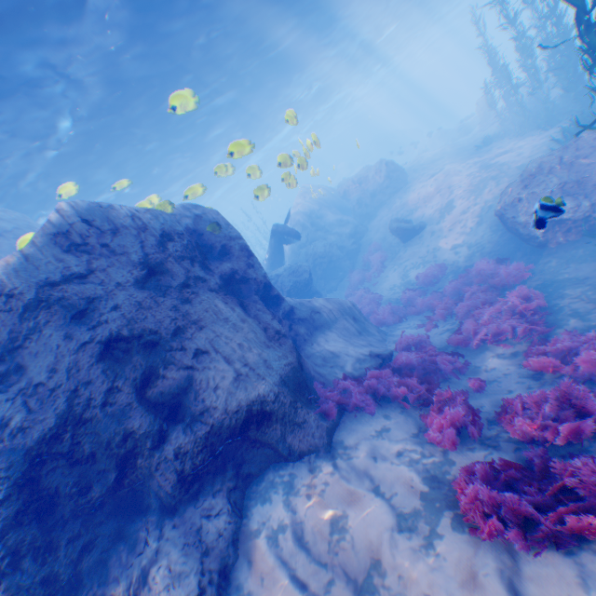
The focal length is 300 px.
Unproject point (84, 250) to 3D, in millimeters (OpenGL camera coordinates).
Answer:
(-4065, 894, -5668)

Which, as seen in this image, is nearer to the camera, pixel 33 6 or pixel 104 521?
pixel 104 521

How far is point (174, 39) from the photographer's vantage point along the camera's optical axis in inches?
488

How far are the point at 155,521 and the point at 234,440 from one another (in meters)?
1.80

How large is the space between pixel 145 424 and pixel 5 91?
1217 centimetres

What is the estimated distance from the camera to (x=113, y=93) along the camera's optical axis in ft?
42.4

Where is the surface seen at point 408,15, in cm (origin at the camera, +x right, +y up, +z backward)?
(1053, 2697, -2844)

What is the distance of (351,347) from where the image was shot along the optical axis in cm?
927

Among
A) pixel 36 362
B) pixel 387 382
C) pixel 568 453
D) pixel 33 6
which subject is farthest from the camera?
pixel 33 6

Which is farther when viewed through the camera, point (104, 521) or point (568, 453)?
point (104, 521)

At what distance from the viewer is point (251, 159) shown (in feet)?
132

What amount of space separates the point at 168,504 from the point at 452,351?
7318 millimetres

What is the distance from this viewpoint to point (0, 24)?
8.00m

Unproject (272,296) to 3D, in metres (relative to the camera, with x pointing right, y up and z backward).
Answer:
(-0.83, 0.05, -9.69)

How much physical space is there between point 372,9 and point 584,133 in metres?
20.6

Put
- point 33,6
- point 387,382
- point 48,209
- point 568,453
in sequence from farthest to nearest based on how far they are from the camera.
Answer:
point 48,209 > point 33,6 > point 387,382 > point 568,453

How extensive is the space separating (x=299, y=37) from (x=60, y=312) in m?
22.1

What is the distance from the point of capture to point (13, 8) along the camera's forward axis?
310 inches

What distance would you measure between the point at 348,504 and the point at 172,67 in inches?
708

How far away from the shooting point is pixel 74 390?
16.2 ft

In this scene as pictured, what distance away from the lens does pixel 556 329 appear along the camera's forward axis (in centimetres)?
708

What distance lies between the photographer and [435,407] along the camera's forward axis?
222 inches
